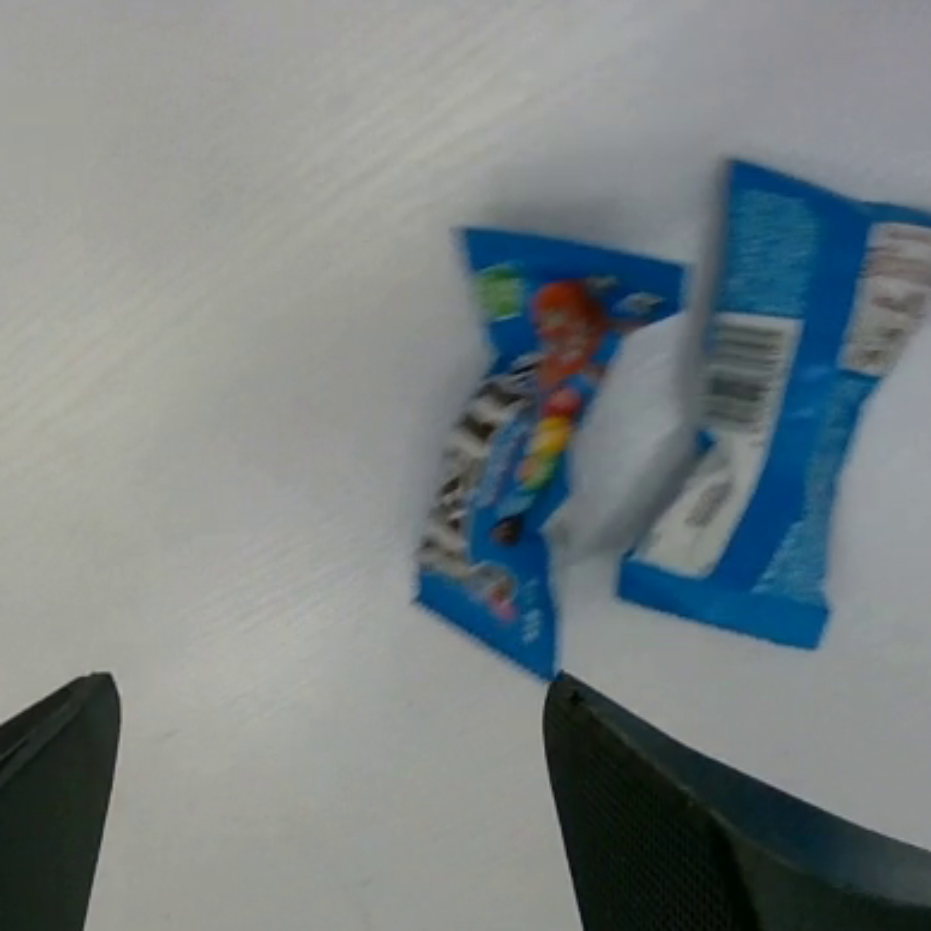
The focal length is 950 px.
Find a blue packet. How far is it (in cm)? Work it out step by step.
Pixel: (829, 277)
Edge pixels: (734, 630), (851, 200)
Span in pixels = sqrt((851 - 734)**2 + (630 - 200)**2) = 446 px
Physical span ~ 12.3 cm
Distance = focal length * physical span / span in pixels = 950 * 12.3 / 446 = 26.2 cm
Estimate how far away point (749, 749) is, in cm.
32.8
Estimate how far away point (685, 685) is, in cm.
32.1
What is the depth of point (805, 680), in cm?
31.4
